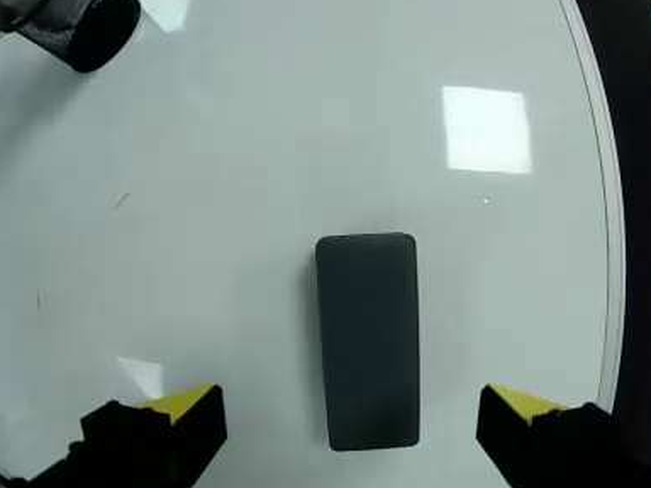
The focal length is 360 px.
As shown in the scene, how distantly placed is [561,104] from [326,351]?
219 millimetres

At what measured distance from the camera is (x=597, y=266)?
7.24 inches

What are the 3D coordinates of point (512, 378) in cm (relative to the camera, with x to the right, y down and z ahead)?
(11.6, 8.3, 18.8)

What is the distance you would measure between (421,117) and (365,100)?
0.035m

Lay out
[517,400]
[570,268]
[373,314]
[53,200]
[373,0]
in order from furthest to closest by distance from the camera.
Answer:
[53,200] > [373,0] > [570,268] > [373,314] > [517,400]

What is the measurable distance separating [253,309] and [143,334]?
0.086m

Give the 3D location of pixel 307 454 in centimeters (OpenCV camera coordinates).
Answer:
(-1.3, 13.6, 20.2)

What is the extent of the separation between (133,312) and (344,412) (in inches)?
6.19

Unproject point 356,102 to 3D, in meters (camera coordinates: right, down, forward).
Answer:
(0.018, -0.086, 0.205)

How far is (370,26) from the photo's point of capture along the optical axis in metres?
0.207

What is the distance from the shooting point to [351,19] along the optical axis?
20.8 cm

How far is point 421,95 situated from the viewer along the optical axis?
20.1 cm

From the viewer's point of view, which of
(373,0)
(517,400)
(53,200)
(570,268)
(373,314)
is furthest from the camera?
(53,200)

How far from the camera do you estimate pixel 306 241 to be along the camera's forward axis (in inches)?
8.08

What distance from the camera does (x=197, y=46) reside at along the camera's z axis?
0.220 m

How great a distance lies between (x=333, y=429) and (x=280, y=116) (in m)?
0.181

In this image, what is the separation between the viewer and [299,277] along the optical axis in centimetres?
20.5

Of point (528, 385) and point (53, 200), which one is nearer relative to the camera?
point (528, 385)

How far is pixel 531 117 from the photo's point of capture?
0.193m

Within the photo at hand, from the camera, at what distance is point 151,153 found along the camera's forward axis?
0.220 m

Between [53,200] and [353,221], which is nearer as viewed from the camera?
[353,221]

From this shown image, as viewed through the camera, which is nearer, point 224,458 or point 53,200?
point 224,458

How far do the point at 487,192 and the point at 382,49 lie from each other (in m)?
0.112
